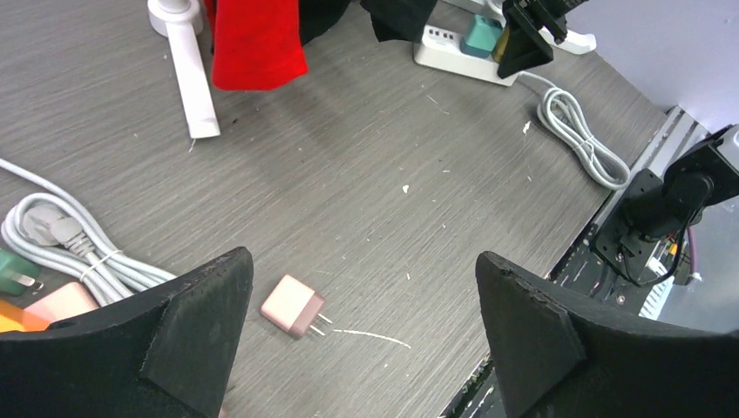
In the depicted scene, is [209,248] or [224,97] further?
[224,97]

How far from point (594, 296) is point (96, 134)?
1.924ft

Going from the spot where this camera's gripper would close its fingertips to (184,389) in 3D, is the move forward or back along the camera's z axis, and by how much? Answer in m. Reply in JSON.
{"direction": "back", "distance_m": 0.056}

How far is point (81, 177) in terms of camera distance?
35.6cm

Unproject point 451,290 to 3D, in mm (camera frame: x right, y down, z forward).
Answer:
(90, 86, 411)

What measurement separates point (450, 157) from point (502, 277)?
1.262ft

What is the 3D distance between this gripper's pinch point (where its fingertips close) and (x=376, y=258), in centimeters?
25.6

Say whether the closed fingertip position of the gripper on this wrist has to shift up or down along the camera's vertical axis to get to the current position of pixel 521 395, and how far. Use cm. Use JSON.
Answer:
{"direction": "down", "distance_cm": 3.3}

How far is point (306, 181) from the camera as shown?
0.417 metres

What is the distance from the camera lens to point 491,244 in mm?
448

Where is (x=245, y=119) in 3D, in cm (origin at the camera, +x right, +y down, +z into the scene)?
(-14.1, -10.5, 42.9)

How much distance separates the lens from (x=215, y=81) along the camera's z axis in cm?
30.8

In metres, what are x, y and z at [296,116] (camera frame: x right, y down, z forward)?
(-0.086, -0.114, 0.449)

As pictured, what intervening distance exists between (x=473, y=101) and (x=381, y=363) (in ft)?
1.244

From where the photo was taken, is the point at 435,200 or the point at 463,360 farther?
the point at 435,200

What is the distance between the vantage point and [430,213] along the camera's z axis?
17.45 inches

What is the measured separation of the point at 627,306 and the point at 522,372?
0.456 m

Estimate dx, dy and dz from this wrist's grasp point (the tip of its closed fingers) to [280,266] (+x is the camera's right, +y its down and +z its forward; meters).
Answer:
(-0.086, 0.036, 0.223)

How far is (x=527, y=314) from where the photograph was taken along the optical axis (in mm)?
99

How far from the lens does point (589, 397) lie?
7.3cm

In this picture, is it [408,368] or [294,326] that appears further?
[408,368]

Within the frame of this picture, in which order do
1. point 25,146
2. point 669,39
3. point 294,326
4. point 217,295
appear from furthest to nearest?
point 669,39, point 25,146, point 294,326, point 217,295

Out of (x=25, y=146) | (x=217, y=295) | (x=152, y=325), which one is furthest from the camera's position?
(x=25, y=146)

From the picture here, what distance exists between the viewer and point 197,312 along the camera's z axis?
0.099m

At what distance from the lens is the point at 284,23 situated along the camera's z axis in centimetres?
27.6

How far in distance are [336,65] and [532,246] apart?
34.2 centimetres

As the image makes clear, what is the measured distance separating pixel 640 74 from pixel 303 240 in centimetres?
68.4
